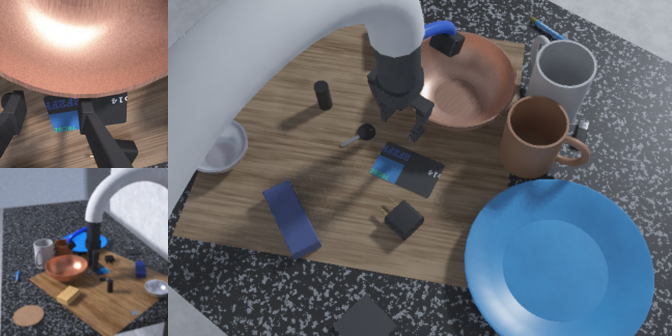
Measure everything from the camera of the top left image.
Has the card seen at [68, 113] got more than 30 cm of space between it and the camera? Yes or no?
no
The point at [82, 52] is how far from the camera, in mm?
roughly 107 mm
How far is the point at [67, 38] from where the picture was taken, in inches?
roughly 4.2 in
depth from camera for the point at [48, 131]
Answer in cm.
roughly 16.9 cm
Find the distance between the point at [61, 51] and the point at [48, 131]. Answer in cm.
roughly 10.9 cm
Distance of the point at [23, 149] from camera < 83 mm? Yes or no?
no
